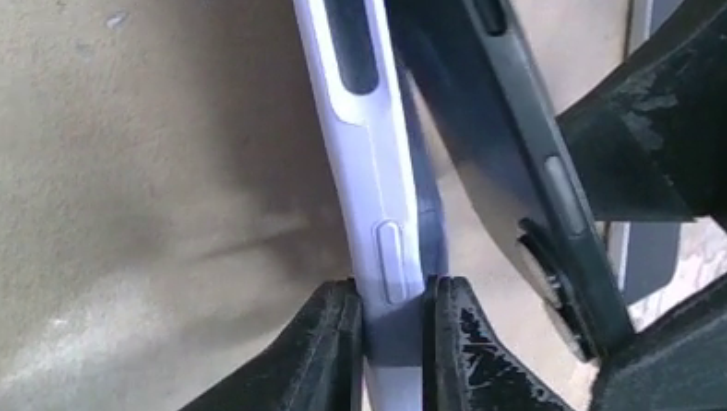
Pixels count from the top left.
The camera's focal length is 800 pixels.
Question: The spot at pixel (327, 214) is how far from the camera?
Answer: approx. 0.194 m

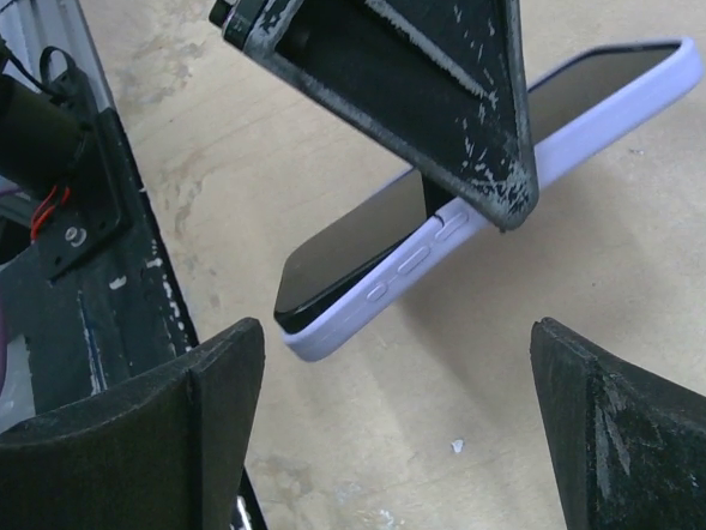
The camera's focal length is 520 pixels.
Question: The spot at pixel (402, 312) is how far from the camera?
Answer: approx. 0.249 m

